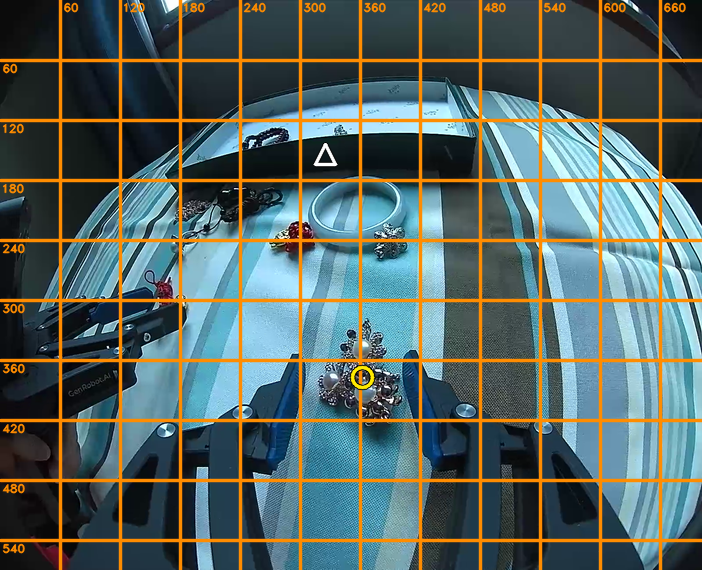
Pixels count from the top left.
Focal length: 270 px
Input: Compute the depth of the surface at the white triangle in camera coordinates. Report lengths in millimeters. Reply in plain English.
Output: The surface at the white triangle sits 206 millimetres from the camera.
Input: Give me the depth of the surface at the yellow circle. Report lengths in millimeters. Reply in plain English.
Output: The camera's distance to the surface at the yellow circle comes out to 112 millimetres.
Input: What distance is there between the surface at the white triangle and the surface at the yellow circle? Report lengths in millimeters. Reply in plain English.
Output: The Euclidean distance from the surface at the white triangle to the surface at the yellow circle measures 183 millimetres.
